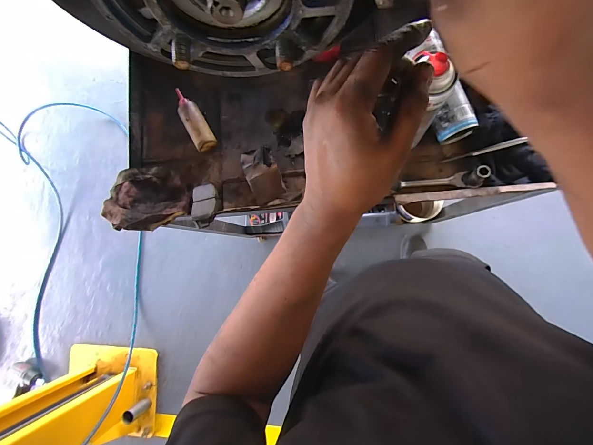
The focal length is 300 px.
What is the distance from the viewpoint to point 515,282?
1266 mm

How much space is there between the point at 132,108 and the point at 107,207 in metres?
0.212

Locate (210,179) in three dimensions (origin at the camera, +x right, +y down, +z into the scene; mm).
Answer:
(-185, -92, 649)

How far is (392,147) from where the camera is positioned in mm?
208

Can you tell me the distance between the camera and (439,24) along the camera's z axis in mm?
160

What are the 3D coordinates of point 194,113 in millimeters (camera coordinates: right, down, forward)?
(-208, -223, 616)

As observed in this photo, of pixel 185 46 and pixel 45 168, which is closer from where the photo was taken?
pixel 185 46

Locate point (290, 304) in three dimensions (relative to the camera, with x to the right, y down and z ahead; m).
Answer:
(-0.006, 0.073, 0.271)

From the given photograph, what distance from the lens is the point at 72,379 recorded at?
136.4 centimetres

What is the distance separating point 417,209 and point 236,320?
1.272 metres

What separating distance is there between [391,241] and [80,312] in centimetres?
152.5

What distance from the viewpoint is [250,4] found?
197mm

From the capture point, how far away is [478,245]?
4.164 feet

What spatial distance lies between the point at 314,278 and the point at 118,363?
5.136 feet

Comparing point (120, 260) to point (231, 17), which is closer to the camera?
point (231, 17)

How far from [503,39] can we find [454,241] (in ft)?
4.231

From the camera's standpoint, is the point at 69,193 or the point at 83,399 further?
the point at 69,193

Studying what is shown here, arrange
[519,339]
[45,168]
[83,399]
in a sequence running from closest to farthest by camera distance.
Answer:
[519,339]
[83,399]
[45,168]

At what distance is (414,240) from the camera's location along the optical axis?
50.66 inches

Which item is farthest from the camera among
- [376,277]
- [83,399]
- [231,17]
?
[83,399]

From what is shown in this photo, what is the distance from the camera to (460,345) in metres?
0.237

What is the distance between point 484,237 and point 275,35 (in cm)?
132.1

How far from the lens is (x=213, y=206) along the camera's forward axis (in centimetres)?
58.2
